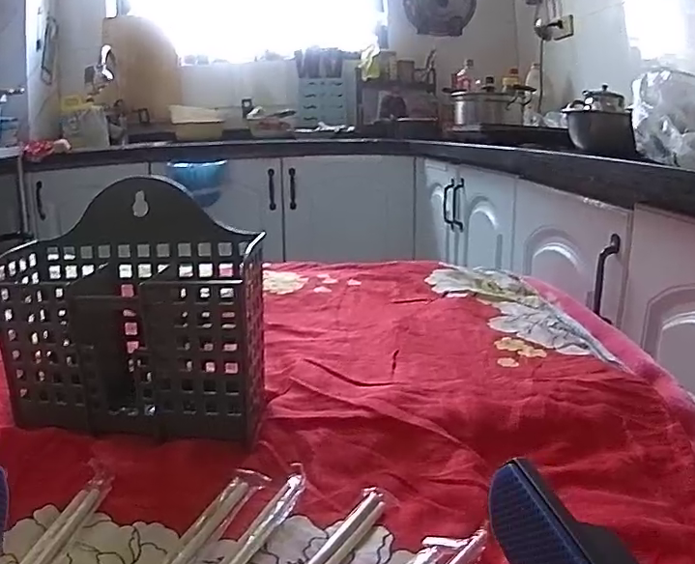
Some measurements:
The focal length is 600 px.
In three-dimensional space, how far apart are the spot at pixel <225, 231> and the spot at pixel <435, 17>? In cm, please. Roughly is fine. Number only. 212
Find the depth of the spot at pixel <225, 231>. In cm, please. Roughly is fine. Number only. 39
Can you tell how far the spot at pixel <158, 107> is from the camera? In cm, please. Roughly is fine. Number only. 216
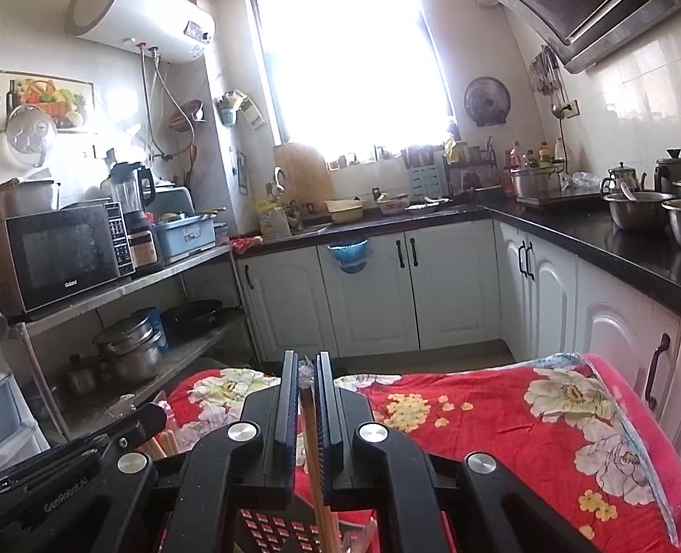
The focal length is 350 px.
In three-dimensional space, how far apart are the spot at pixel <519, 261> and the spot at pixel <374, 6>? In cm, please. Roughly is fine. Number only. 194
Find the depth of the spot at pixel <360, 370>. In cm, please. Roughly is fine. Number only. 172
Can you tell how far the spot at pixel <532, 405> is from the camera? In cm, please. Roughly is fine. Number only. 40
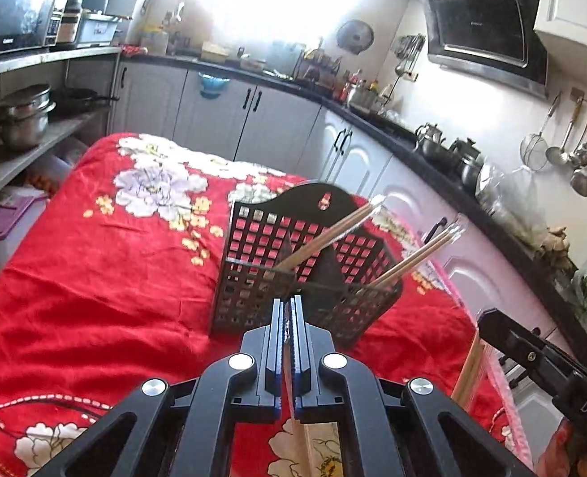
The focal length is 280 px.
In three-dimensional space, how far apart are the spot at pixel <502, 179> and the spot at pixel <411, 31>? In cm, please. Roughly is fine. Number only. 183
Find the depth of the spot at pixel <507, 329>. In cm, please. Roughly is fine. Number only. 11
Can you tell how far the spot at pixel <502, 179> is from the camera? In cm, please. Roughly is fine. Number only. 53
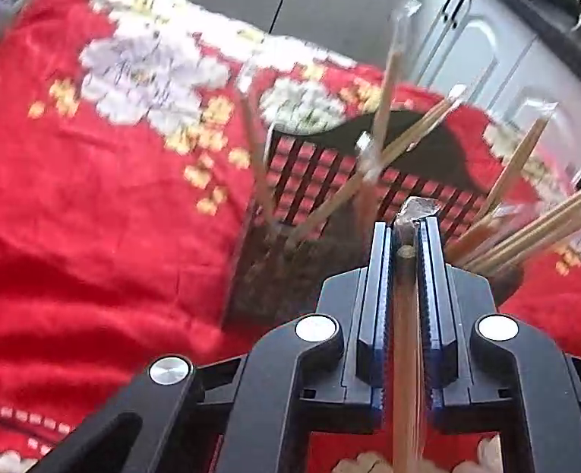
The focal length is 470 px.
In three-dimensional space, how far apart are the spot at pixel <184, 170> and the spot at pixel <519, 246>? In cm, please. Roughly is fine. Number only. 27
Find the depth of the spot at pixel <519, 246>. In cm, please. Roughly is fine. Number only. 27
Can you tell how far the spot at pixel <52, 173> is from the camera? In cm, please. Roughly is fine. Number only. 34
